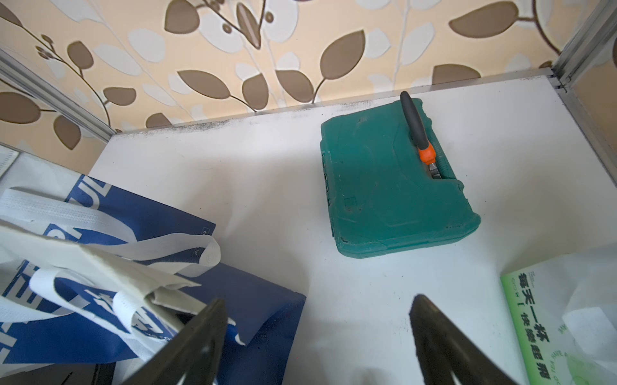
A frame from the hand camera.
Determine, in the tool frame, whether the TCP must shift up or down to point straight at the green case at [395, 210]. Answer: down
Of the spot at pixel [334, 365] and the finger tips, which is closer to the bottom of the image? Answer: the spot at pixel [334, 365]
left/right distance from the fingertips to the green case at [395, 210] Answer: right 4.3 inches
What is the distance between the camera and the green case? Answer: 11.7 inches
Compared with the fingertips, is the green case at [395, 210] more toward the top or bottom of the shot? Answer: top
